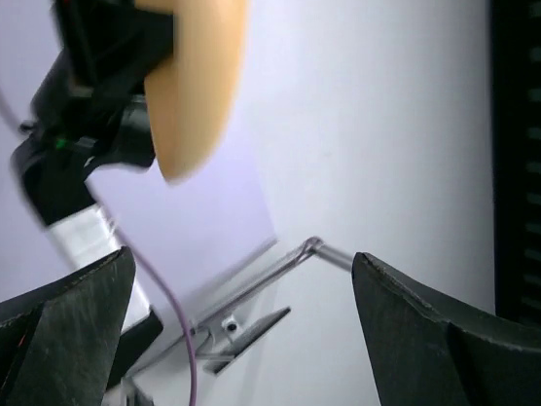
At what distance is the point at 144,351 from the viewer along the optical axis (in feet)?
1.565

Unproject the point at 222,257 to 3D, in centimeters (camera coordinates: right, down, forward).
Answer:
(-12.1, 13.7, 95.0)

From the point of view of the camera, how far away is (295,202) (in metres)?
1.085

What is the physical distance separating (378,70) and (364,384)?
1.116 m

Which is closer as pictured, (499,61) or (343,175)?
(343,175)

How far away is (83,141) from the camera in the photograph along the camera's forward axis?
360 millimetres

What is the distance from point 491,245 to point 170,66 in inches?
76.16

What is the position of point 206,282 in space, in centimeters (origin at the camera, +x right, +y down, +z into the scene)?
(-15.8, 19.8, 93.4)

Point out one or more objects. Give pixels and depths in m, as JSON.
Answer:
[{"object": "plate", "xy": [196, 68], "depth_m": 0.231}]

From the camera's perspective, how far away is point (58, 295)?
94 mm

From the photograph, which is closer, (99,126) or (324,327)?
(99,126)

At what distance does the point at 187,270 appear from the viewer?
2.919 feet

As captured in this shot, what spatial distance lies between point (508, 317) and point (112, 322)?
7.437ft

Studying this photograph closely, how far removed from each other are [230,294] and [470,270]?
4.166 ft

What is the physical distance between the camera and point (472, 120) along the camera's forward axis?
1.495 m

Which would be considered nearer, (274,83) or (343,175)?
(274,83)

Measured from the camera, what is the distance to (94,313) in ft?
0.365

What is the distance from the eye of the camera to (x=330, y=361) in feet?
4.204
